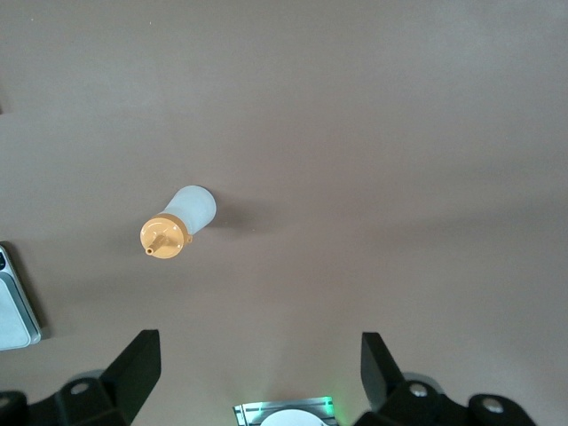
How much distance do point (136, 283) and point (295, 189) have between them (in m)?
0.334

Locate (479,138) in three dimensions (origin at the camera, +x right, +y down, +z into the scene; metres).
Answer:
(0.292, -0.114, 0.515)

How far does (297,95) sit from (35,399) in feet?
2.621

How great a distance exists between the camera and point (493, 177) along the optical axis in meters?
0.530

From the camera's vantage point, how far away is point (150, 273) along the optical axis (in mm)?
608

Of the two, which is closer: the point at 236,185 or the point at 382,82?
the point at 382,82

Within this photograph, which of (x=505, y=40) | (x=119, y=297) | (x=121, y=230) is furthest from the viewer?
(x=119, y=297)

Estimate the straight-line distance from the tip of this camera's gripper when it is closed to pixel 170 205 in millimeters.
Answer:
358

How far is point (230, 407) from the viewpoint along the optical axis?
687 millimetres

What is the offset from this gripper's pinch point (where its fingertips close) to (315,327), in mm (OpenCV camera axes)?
(64, 146, 460)

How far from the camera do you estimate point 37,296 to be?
24.94 inches

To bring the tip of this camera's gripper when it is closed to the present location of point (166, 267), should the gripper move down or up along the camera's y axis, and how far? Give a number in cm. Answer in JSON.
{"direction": "down", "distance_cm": 3.4}

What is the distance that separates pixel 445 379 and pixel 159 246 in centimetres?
57.9

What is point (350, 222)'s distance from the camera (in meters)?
0.562

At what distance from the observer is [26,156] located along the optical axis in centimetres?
55.8

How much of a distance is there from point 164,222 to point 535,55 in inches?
21.74

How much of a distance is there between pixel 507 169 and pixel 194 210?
0.475 metres

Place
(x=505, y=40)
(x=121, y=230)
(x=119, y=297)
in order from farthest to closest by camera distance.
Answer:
1. (x=119, y=297)
2. (x=121, y=230)
3. (x=505, y=40)

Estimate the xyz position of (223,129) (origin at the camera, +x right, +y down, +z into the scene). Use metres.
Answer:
(-0.097, -0.132, 0.530)

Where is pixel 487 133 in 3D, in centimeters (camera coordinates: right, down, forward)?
(30.2, -12.2, 51.2)

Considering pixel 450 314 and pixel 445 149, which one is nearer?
pixel 445 149

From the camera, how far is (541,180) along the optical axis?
52.8 cm

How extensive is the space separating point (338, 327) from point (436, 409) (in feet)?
1.798

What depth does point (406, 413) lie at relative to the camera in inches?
3.68

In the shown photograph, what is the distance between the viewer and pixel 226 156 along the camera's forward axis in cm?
54.1

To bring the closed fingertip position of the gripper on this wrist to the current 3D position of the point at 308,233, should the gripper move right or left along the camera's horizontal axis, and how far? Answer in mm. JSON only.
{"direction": "right", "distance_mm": 47}

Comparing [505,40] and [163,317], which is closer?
[505,40]
